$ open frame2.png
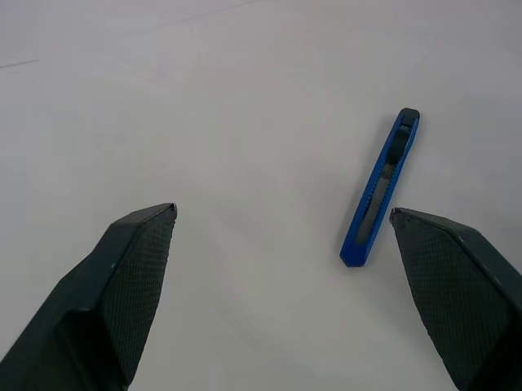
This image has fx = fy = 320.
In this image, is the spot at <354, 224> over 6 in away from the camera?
Yes
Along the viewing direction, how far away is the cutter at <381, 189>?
7.9 in
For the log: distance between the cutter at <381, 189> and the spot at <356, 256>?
1.9 in
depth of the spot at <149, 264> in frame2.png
3.1 in
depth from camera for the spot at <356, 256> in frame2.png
7.1 in
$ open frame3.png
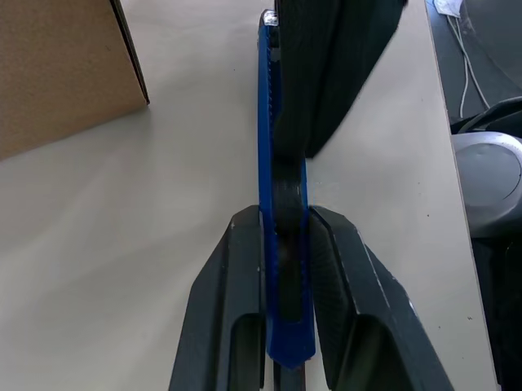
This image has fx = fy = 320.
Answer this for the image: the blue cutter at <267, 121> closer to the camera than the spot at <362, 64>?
No
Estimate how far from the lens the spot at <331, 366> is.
2.7 in
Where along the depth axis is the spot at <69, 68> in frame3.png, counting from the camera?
3.9 in
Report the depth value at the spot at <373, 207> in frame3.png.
4.9 in
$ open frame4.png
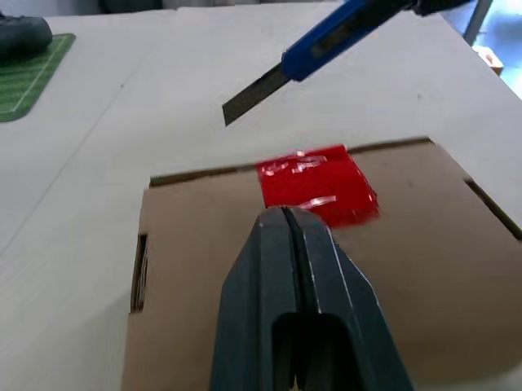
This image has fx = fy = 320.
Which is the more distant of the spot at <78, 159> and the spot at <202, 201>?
The spot at <78, 159>
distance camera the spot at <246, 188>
5.5 in
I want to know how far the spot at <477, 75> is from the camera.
14.4 in
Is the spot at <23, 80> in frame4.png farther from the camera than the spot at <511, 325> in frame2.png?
Yes
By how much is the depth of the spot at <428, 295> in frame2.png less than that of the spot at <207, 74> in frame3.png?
2.6 in
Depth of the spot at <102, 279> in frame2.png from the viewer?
2.4 in
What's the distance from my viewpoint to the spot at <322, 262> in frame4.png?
2.6 in
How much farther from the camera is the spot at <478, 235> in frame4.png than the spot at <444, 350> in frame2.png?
1.9 in
